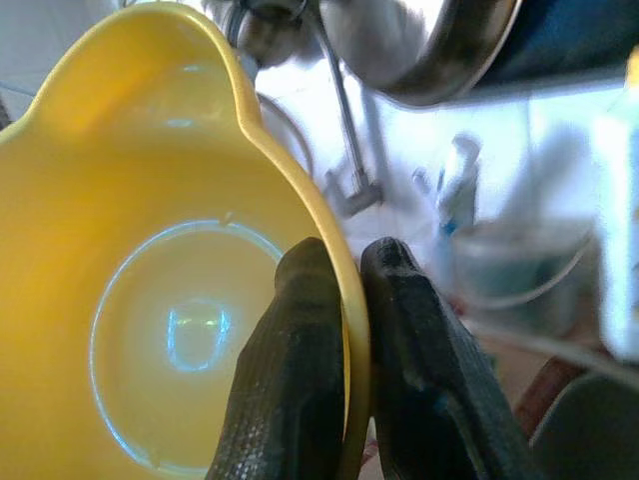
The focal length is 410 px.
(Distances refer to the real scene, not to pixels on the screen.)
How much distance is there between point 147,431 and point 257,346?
0.337 ft

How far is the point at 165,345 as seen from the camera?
0.471ft

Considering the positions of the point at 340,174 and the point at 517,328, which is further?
the point at 340,174

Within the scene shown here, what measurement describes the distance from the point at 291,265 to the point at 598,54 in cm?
34.9

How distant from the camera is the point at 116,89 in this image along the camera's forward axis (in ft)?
0.380

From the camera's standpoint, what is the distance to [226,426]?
5.7 centimetres

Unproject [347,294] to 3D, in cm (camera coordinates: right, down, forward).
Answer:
(0.5, 1.0, 6.8)

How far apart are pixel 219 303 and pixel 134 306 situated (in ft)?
0.113

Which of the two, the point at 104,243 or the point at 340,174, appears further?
the point at 340,174

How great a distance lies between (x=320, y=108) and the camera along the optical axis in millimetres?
604

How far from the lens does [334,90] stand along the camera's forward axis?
1.823 ft

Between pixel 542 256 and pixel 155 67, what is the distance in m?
0.327

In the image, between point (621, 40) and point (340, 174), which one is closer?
point (621, 40)

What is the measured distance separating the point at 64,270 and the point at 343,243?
124 mm

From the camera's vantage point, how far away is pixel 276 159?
0.075 meters

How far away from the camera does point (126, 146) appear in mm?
132

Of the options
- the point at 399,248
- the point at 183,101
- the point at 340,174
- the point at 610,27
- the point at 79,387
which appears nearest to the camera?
the point at 399,248

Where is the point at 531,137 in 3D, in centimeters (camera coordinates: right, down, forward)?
(21.0, -9.7, 39.8)

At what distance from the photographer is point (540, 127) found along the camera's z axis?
388 mm

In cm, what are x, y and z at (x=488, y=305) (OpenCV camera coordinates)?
(16.0, 6.5, 38.0)

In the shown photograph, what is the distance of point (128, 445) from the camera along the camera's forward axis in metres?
0.139

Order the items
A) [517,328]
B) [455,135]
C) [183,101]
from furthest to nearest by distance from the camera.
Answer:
1. [455,135]
2. [517,328]
3. [183,101]
